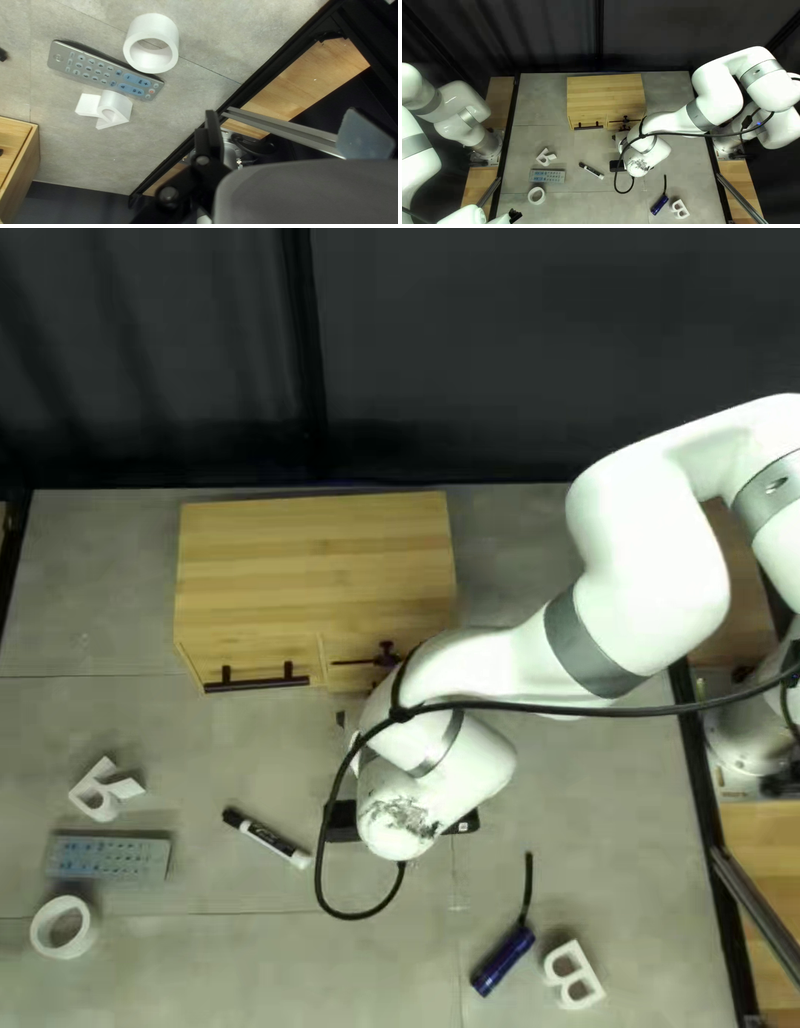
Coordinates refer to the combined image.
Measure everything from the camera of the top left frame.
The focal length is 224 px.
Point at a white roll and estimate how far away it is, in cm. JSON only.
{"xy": [143, 64], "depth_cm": 28.8}
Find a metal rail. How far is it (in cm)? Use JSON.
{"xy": [286, 128], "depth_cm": 28.0}
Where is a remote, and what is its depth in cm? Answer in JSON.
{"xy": [99, 71], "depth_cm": 30.8}
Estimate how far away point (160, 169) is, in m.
0.588
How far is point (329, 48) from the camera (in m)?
0.319
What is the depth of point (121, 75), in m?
0.318
